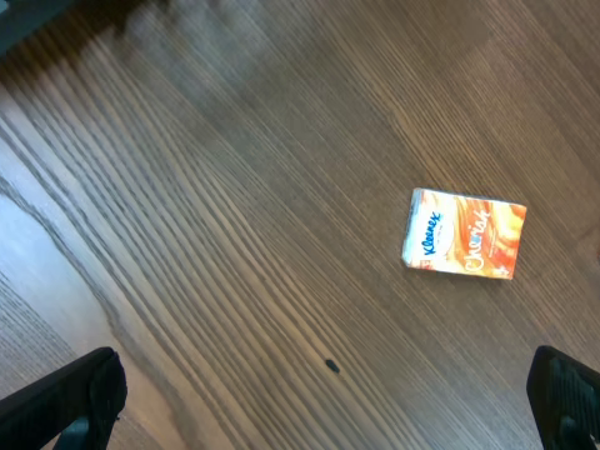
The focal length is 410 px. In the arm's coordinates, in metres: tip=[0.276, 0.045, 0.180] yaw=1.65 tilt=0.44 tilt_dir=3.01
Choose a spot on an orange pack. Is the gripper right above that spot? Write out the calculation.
Orange pack: at (464, 229)
Spot straight below the gripper: (299, 265)
Error right in the image: about 0.107 m
Error up in the image: about 0.028 m
Image right, in the arm's axes = (cos(yaw), sin(yaw)) = (cos(1.65), sin(1.65)) = (-0.079, 0.997)
Image up, in the arm's axes = (-sin(yaw), cos(yaw)) = (-0.997, -0.079)
Move = error right * image right + error up * image up = 0.107 * (-0.079, 0.997) + 0.028 * (-0.997, -0.079) = (-0.036, 0.104) m
Target = tip + move = (0.276, 0.045) + (-0.036, 0.104) = (0.240, 0.149) m
Length of the move = sqrt((-0.036)^2 + 0.104^2) = 0.110 m
Lined up (within 0.02 m)? 0.110 >= 0.02, so no
